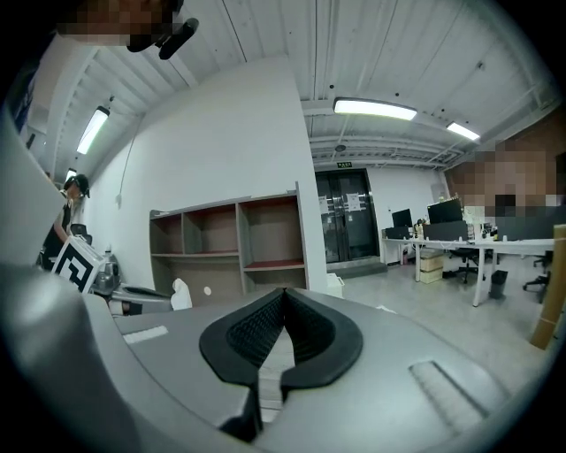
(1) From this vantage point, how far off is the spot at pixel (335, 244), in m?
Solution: 3.219 metres
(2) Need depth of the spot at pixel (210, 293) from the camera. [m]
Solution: 0.630 metres
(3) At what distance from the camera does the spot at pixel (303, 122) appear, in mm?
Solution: 660 millimetres
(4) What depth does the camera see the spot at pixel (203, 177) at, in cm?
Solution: 69.7 centimetres
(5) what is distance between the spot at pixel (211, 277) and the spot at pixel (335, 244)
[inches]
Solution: 121.7 inches
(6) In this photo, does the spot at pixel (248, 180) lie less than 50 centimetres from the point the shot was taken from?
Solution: no
